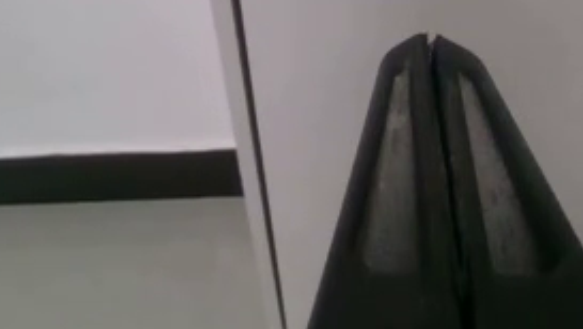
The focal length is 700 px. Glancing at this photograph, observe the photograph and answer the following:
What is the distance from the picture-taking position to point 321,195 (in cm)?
35.7

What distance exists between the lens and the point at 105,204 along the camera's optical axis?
73.7cm

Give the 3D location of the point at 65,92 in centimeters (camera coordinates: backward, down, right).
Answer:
(-64.2, -6.5, -19.7)

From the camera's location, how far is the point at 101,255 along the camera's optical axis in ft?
2.307

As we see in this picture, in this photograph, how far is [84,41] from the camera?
598 mm

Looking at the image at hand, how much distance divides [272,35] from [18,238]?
20.56 inches

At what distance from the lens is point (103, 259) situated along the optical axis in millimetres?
700

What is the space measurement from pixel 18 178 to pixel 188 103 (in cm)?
19.5

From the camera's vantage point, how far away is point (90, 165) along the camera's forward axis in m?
0.700

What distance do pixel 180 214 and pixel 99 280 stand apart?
9.5cm

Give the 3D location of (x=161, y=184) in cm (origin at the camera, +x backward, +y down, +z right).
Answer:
(-71.6, 1.7, -12.5)

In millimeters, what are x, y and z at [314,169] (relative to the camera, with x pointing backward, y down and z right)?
(-343, 2, 12)

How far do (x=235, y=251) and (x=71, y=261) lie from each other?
0.154 m

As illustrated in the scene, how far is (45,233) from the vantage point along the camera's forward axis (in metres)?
0.723

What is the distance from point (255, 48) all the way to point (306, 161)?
7.3cm

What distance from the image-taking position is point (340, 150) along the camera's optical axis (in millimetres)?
333

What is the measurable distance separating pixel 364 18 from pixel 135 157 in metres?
0.454

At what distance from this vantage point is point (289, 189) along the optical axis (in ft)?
1.161
